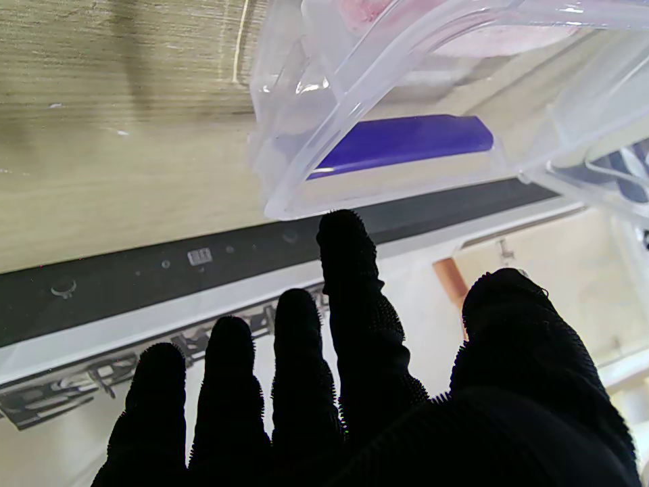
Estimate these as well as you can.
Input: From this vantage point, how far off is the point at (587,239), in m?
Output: 0.776
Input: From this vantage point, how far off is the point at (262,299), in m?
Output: 0.469
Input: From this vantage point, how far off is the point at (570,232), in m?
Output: 0.765
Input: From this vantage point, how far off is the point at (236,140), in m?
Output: 0.238
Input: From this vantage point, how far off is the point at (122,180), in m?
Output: 0.244
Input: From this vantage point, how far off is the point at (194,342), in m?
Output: 0.414
